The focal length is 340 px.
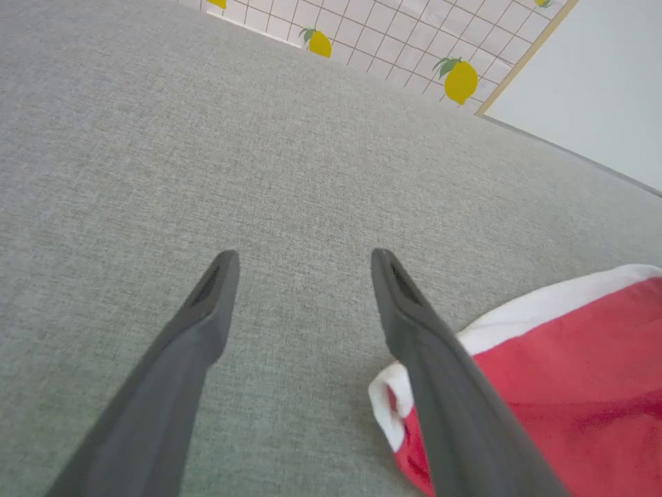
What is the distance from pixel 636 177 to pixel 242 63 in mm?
1492

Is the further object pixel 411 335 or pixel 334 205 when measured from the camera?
pixel 334 205

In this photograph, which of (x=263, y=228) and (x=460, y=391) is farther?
(x=263, y=228)

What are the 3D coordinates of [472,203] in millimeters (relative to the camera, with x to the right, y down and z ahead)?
(91, -29, 228)

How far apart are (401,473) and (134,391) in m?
0.103

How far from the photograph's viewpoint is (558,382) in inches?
6.41

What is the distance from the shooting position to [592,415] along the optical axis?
0.159m

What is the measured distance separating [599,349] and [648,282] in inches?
3.14

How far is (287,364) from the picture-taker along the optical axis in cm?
12.6

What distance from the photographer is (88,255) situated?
0.118 meters

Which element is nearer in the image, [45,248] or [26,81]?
[45,248]

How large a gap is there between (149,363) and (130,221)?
88 mm

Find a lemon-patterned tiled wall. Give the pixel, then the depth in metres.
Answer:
[403,41], 0.717 metres

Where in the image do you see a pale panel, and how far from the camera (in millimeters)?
(631, 90), 975 millimeters

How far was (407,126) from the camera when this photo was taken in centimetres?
25.9

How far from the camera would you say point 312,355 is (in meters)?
0.131

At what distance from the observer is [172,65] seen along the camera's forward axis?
196 millimetres

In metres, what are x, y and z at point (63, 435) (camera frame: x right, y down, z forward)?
(-0.080, 0.056, 0.091)

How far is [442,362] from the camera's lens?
7.2cm
